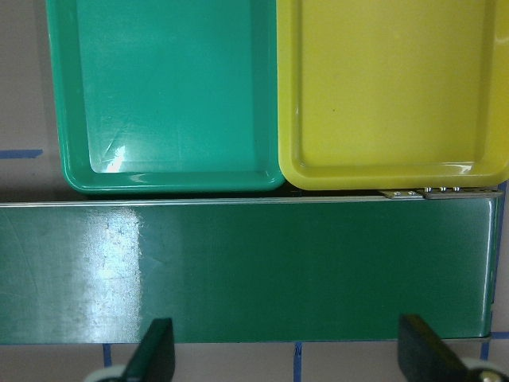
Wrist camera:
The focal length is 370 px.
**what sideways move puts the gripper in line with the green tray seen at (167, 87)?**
11.3 cm to the left

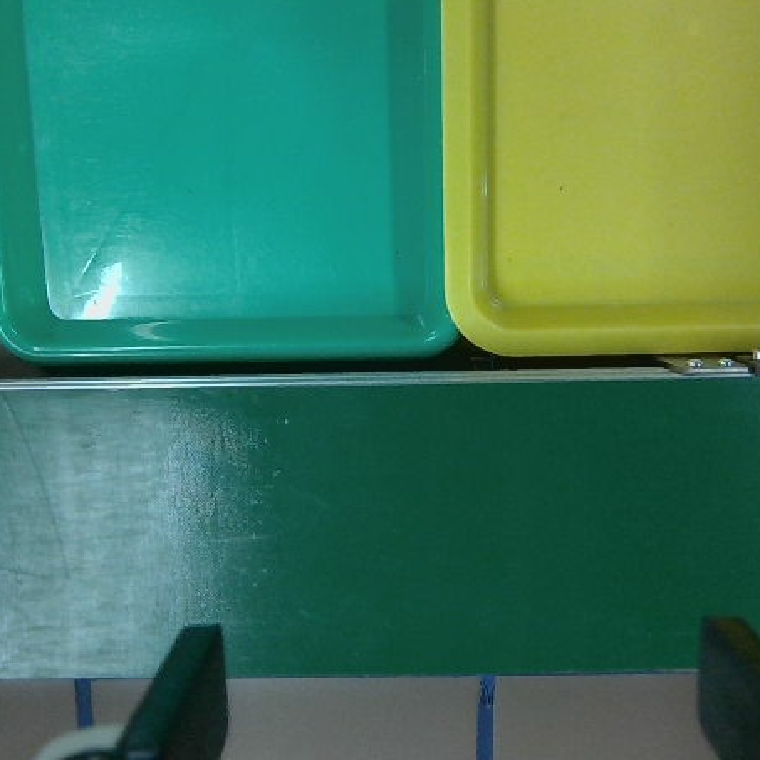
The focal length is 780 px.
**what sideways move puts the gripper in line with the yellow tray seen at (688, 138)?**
14.1 cm to the right

